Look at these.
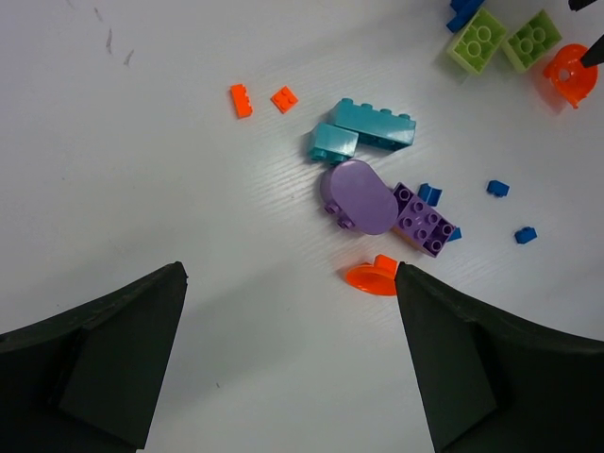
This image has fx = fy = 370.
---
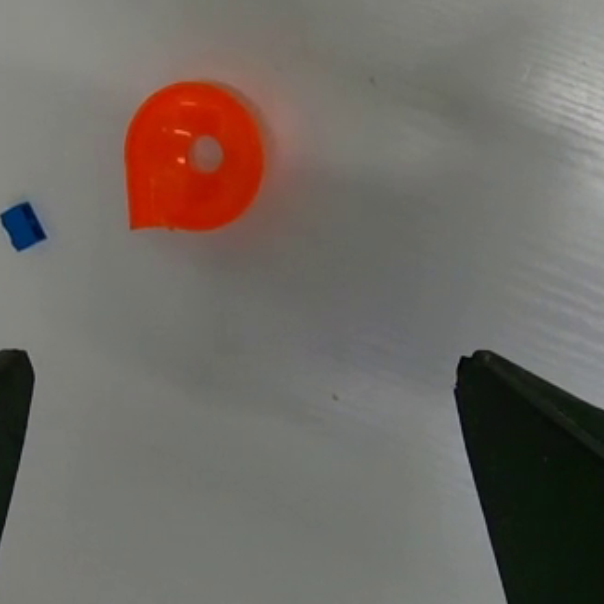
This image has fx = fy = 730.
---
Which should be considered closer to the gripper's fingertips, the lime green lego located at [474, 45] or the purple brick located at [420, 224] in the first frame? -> purple brick
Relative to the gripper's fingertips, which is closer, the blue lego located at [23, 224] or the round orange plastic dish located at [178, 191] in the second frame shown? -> round orange plastic dish
